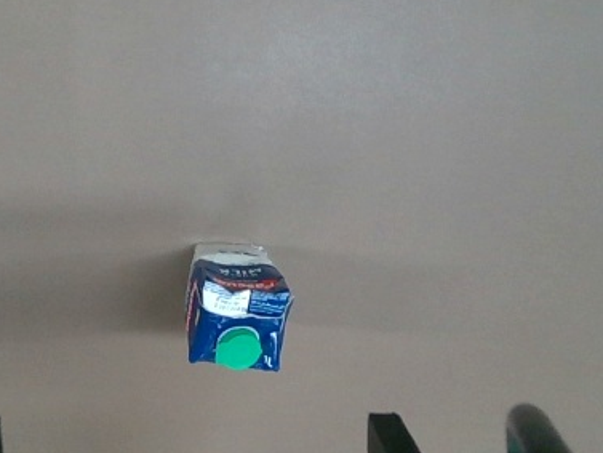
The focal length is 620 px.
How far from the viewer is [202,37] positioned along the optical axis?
1.992 ft

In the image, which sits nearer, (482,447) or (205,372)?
(205,372)

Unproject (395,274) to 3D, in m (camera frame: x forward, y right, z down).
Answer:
(0.681, 0.098, 0.051)

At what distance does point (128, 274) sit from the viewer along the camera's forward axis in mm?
642

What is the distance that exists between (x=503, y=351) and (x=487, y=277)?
0.284 feet

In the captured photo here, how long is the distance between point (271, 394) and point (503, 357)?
258mm

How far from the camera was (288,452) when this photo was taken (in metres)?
0.703

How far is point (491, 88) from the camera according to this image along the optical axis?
65.8 centimetres

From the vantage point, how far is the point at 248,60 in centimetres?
61.7

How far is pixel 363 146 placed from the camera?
2.134 ft

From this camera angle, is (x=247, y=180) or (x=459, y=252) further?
(x=459, y=252)

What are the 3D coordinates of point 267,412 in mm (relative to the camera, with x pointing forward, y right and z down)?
(691, -39, 204)

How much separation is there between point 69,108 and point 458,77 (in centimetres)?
39.9

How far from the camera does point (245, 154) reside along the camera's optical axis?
635 mm

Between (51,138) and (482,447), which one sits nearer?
(51,138)

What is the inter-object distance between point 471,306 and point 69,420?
0.455 metres

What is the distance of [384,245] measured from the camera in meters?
0.673

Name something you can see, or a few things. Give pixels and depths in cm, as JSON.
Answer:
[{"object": "milk", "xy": [239, 328], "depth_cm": 45.5}]
